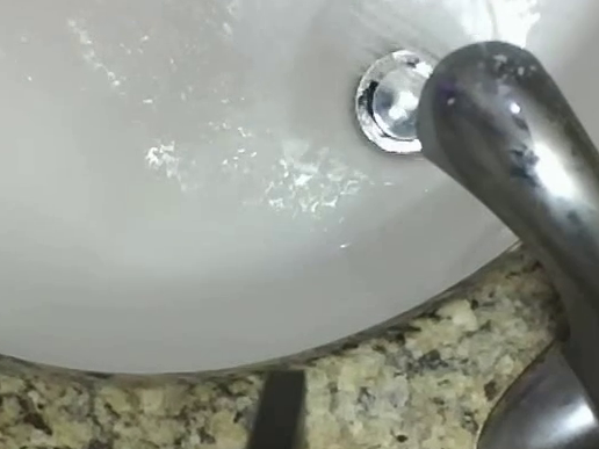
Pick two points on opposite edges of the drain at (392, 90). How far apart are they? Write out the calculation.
Real size ≈ 4.8 cm
Edges: (384, 150), (398, 50)
Size in the image = sqrt((398 - 384)^2 + (150 - 50)^2) = 101 px
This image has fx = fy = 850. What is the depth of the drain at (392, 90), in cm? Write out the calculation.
Depth = focal length * real size / size in the image = 850 * 4.8 / 101 = 40.4 cm
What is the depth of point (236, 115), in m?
0.41
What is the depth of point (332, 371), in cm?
32.4
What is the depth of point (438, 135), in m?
0.24
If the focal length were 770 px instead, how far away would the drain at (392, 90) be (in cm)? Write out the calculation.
Depth = focal length * real size / size in the image = 770 * 4.8 / 101 = 36.6 cm
